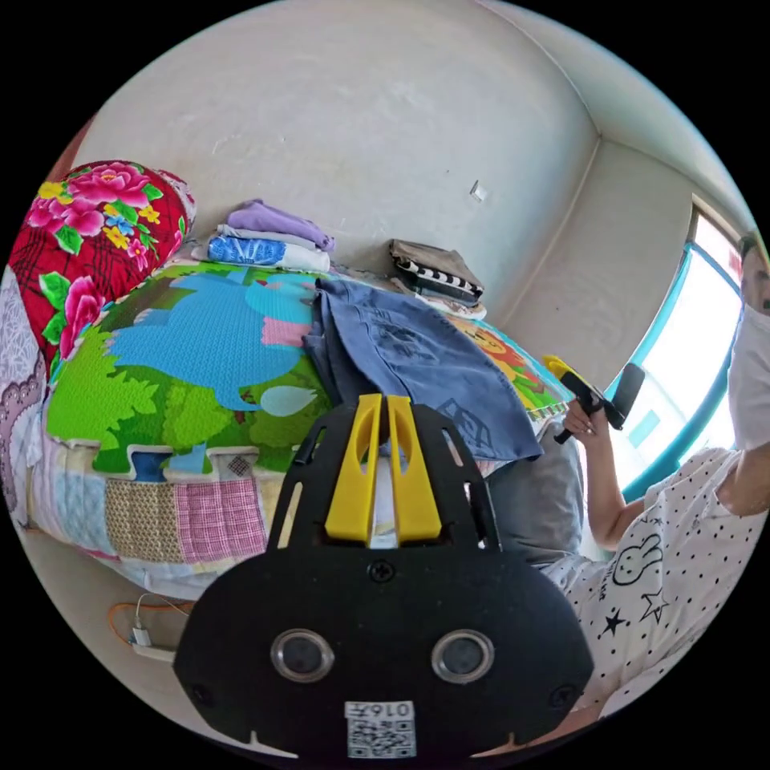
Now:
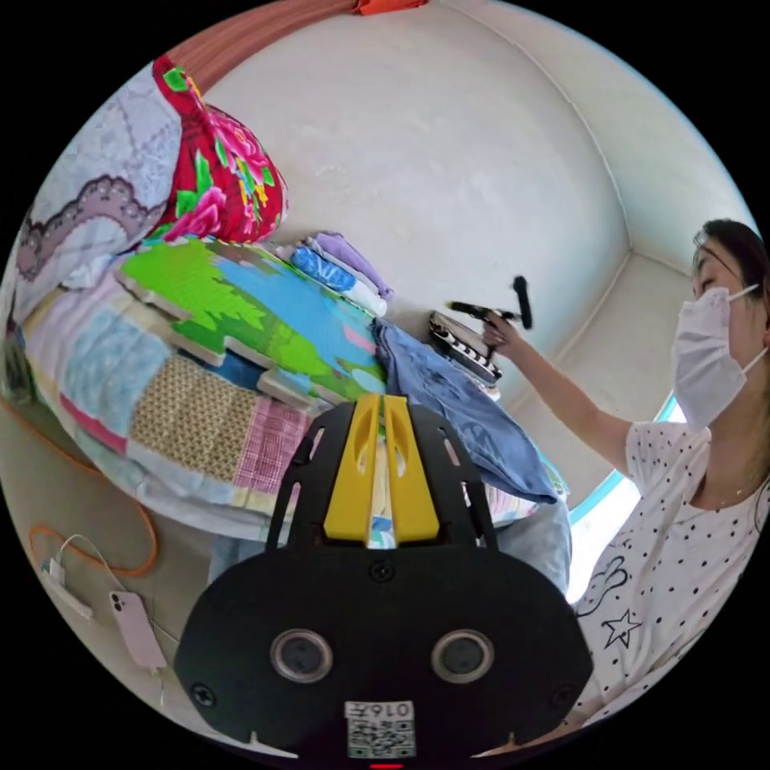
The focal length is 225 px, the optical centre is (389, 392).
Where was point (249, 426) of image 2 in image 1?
[176, 516]
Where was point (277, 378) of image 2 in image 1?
[175, 467]
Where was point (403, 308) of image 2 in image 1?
[357, 246]
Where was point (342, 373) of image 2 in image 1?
[247, 410]
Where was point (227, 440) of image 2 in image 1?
[166, 536]
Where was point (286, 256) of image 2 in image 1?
[203, 255]
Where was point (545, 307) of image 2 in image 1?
[518, 205]
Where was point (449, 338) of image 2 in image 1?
[413, 268]
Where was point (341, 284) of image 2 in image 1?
[269, 256]
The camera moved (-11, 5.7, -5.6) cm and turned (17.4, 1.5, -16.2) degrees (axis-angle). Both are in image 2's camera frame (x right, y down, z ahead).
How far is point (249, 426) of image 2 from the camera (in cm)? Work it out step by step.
Match in image 1: (176, 516)
Lens distortion: too large to triangulate
Depth by eye ≈ 14.3 cm
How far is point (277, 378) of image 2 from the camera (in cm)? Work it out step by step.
Match in image 1: (175, 467)
Lens distortion: too large to triangulate
Depth by eye ≈ 16.5 cm
